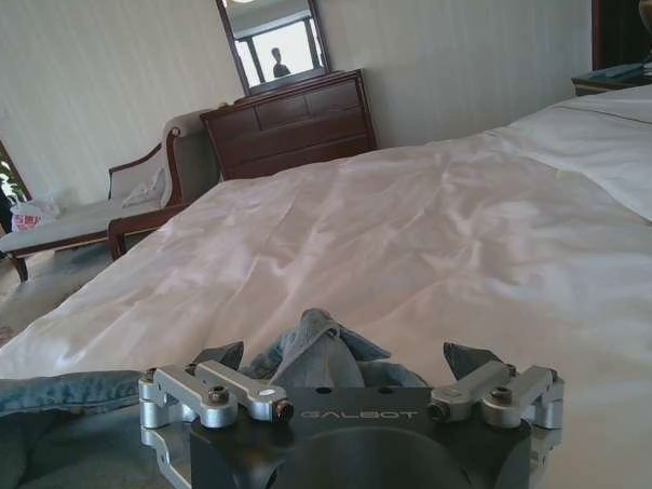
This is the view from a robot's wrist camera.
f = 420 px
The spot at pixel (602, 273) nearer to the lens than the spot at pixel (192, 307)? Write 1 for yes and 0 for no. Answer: 1
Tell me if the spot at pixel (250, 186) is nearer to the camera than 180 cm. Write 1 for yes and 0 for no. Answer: 1
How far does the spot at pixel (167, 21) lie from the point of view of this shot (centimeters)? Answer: About 329 cm from the camera.
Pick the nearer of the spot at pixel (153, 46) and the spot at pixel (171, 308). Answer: That would be the spot at pixel (171, 308).
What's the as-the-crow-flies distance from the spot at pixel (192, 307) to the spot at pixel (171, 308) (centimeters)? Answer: ~5 cm
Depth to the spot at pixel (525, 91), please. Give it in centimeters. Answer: Roughly 318 cm from the viewpoint.
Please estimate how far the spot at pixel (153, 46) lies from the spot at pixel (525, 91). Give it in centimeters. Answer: 291 cm
